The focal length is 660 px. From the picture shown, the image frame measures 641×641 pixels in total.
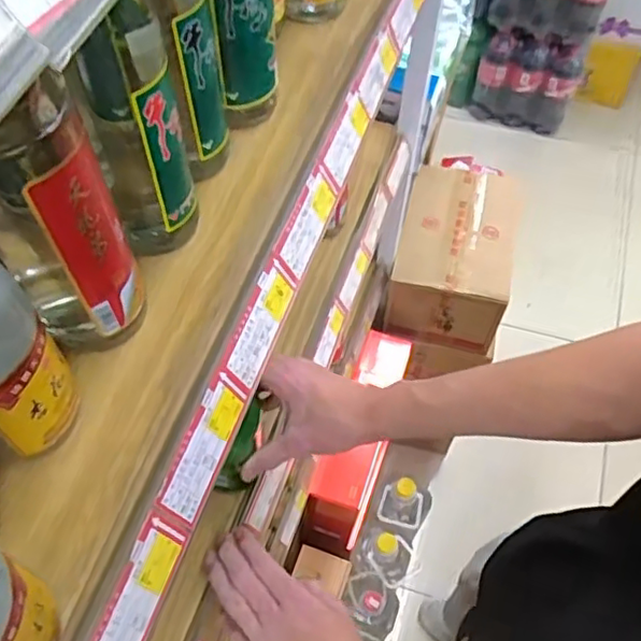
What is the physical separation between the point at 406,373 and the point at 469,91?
1401mm

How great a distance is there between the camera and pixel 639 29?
225.2 centimetres

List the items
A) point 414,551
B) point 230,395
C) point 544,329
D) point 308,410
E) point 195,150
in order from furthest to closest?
point 544,329 > point 414,551 > point 308,410 > point 195,150 > point 230,395

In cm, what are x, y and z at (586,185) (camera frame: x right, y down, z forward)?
(85.0, -42.9, 217.8)

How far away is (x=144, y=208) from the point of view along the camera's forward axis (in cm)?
44.8

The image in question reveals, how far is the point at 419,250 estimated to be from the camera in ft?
3.922

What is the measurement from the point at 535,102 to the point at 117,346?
84.80 inches

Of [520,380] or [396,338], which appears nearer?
[520,380]

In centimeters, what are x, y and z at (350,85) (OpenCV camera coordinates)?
(2.4, -19.5, 56.5)

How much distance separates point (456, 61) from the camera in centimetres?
107.6

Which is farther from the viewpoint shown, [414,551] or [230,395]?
[414,551]

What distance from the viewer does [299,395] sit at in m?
0.574

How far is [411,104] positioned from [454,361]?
55.2cm

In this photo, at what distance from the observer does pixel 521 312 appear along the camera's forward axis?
196.3 centimetres

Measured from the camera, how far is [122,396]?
397mm

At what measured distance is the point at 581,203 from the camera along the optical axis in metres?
2.143

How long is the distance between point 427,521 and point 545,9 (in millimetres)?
1518

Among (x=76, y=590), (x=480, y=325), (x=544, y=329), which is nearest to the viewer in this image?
(x=76, y=590)

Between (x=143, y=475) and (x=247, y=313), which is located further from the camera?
(x=247, y=313)

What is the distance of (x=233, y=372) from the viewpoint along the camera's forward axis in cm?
42.7

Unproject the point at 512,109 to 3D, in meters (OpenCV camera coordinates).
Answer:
(0.645, -0.709, 2.301)

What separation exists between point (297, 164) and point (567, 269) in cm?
171.4

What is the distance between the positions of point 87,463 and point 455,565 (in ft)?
4.085
